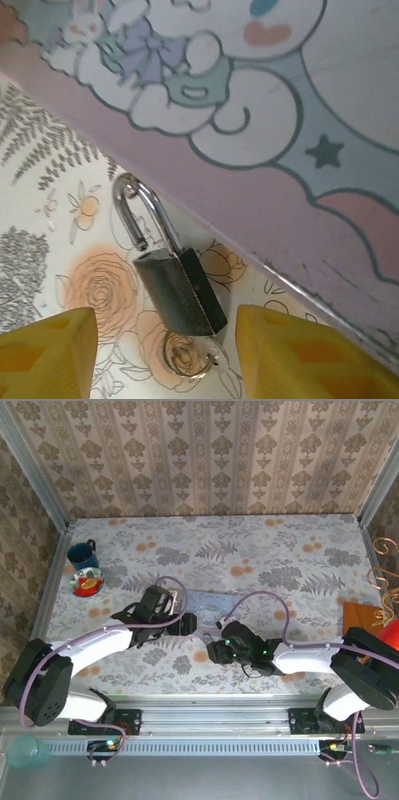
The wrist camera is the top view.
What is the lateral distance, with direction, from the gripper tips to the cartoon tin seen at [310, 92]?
Right: 1.0 inches
